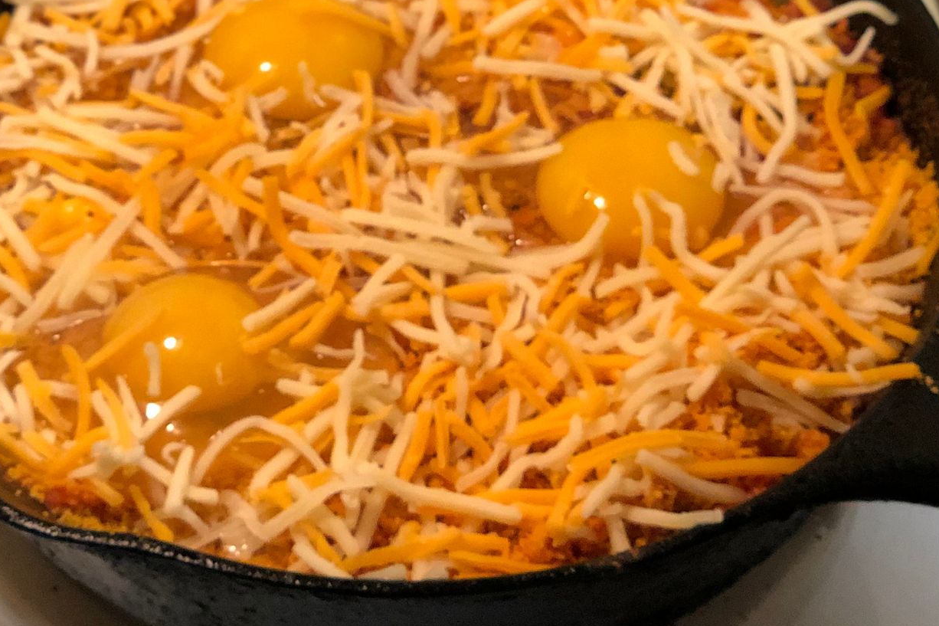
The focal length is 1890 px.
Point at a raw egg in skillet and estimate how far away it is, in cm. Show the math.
Location: (624, 175)
Edge pixels: (538, 183), (711, 180)
Apparent size = √((711 - 538)² + (183 - 180)²) = 173 px
Real size ≈ 4.3 cm
Distance = focal length × real size / apparent size = 1890 × 4.3 / 173 = 47.0 cm
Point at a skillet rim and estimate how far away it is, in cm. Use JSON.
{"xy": [613, 563], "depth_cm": 38.5}
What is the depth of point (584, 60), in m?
0.49
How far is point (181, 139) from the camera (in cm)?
47.8
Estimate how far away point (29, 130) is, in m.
0.50
